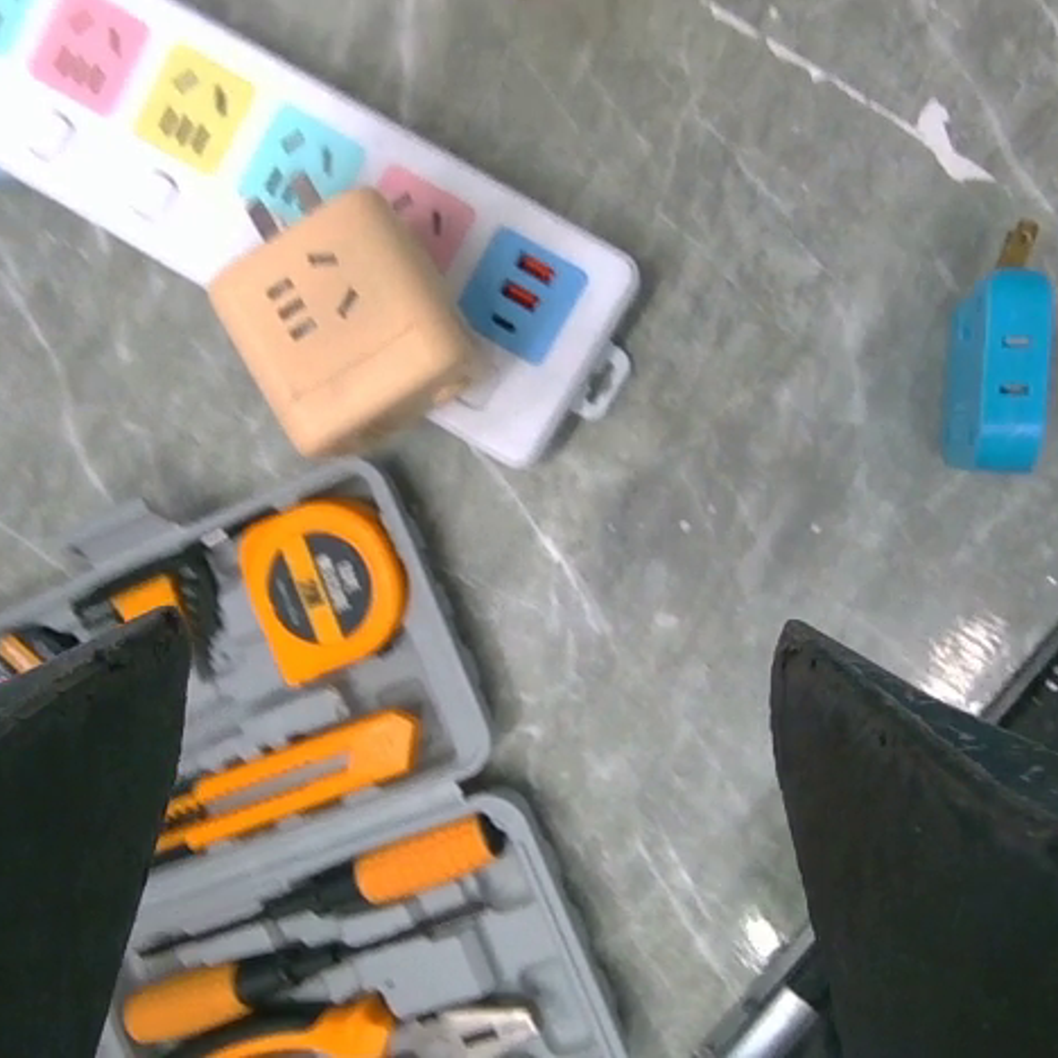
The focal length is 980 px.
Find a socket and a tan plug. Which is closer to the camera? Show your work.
Socket: pixel (525, 288), depth ≈ 31.6 cm
Tan plug: pixel (351, 340), depth ≈ 26.5 cm
Comparison: 26.5 < 31.6
Answer: tan plug
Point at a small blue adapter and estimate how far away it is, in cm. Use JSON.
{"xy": [1004, 317], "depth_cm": 25.8}
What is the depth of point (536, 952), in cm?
35.9
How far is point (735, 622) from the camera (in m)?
0.343
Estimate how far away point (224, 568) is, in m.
0.372
